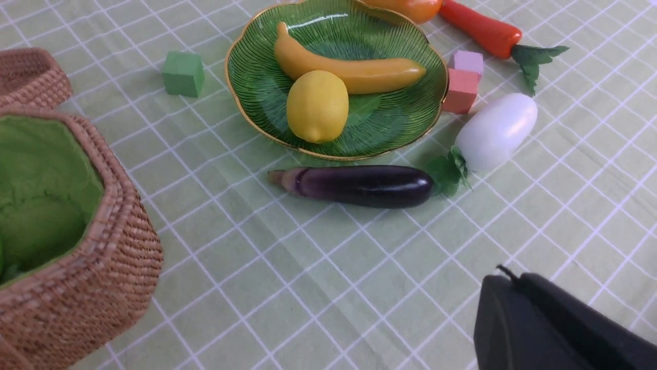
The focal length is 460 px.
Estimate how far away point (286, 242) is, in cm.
45.2
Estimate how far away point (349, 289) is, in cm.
43.5
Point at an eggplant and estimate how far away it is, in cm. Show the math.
Position in the image: (359, 185)
Edge pixels: (281, 187), (433, 187)
Apparent size = 433 - 281 = 152 px
True size ≈ 15.1 cm
Distance from the camera = focal length * true size / apparent size = 460 * 15.1 / 152 = 45.7 cm
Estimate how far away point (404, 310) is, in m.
0.431
